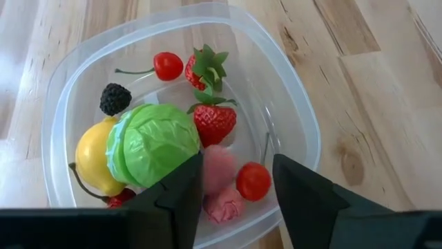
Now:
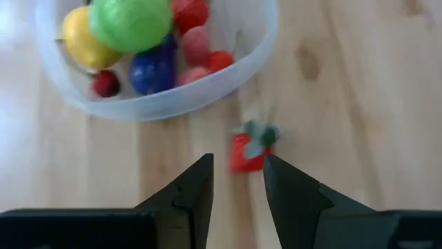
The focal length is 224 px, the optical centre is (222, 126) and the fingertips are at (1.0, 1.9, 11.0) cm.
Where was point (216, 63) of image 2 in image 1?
[249, 184]
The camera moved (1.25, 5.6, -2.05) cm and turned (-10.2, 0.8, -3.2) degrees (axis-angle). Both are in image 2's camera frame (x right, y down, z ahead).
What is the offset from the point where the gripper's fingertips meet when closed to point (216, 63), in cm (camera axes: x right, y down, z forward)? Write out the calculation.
In image 1: (249, 184)
Lens distortion: small
Without the rotation = (249, 184) rotated by (10.2, -0.8, 3.2) degrees = (243, 144)
Shift in y = 144 − 63 = 81 px
Pixels from centre = 144 − 126 = 18 px
Depth = (focal length × move down − pixels from centre × move ahead) / shift = (224 × 5.6 − 18 × (-2.05)) / 81 = (1254.4 − (-36.9)) / 81 = 1291.3 / 81 = 15.9 cm
Right of the camera = (x − centre x) × depth / focal length = (216 − 222) × 15.9 / 224 = -0.4 cm
Down from the camera = (y − centre y) × depth / focal length = (63 − 126) × 15.9 / 224 = -4.5 cm
From the fingertips = (right, down, depth) − fingertips = (-0.4, -4.5, 15.9) − (1.0, 1.9, 11.0) = (-1.4, -6.4, 4.9) cm
Would closing now pinch that exact spot? no
